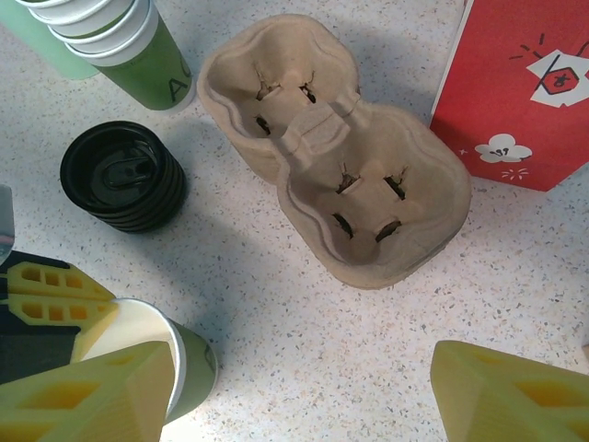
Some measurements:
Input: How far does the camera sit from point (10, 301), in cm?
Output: approximately 17.9 centimetres
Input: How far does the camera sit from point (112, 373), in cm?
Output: approximately 7.2 centimetres
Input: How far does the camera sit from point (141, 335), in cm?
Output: approximately 24.8 centimetres
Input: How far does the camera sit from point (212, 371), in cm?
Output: approximately 28.6 centimetres
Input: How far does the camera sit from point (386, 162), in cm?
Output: approximately 25.8 centimetres
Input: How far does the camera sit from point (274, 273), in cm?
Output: approximately 32.7 centimetres
